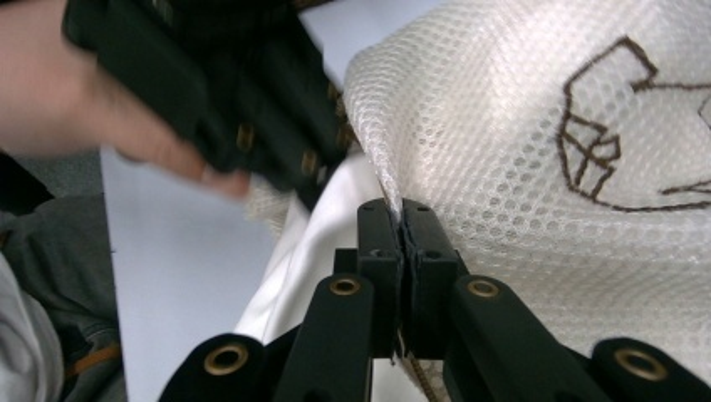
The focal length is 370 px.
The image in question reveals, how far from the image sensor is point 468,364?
65 millimetres

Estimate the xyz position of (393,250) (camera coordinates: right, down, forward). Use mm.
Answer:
(8, 11, 79)

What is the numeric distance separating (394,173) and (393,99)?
0.04m

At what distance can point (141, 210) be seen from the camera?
10.03 inches

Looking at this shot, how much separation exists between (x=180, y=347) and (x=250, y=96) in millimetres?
162

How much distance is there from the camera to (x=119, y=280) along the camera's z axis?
0.23 metres

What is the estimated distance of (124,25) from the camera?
10.7cm

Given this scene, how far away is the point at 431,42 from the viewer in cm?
15.9

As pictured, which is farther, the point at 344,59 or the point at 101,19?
the point at 344,59

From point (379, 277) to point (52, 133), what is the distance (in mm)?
142

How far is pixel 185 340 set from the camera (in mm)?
212

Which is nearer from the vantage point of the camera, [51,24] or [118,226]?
[51,24]

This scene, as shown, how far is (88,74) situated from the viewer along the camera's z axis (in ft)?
0.42

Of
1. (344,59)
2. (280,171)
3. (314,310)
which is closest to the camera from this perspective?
(314,310)

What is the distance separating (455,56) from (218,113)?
101 millimetres

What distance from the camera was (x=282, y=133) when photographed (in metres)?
0.14

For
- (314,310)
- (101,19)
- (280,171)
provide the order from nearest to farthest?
(314,310) < (101,19) < (280,171)

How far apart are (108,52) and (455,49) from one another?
13.0cm

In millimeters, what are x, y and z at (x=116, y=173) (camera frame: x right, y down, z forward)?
(-179, -21, 272)

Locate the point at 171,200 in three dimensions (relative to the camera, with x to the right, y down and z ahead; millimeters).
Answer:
(-128, -1, 255)

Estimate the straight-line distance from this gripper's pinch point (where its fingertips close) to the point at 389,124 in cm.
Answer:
3.9

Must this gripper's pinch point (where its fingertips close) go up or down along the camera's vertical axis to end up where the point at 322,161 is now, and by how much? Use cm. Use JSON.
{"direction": "up", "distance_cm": 2.1}

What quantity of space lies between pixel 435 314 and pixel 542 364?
0.087 feet

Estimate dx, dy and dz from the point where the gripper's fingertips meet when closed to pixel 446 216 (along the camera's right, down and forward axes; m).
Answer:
(0.024, -0.001, 0.019)

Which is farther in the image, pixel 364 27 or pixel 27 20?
pixel 364 27

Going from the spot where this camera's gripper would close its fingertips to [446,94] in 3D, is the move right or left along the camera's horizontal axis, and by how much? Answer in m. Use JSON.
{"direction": "right", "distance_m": 0.029}

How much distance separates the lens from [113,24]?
10.8cm
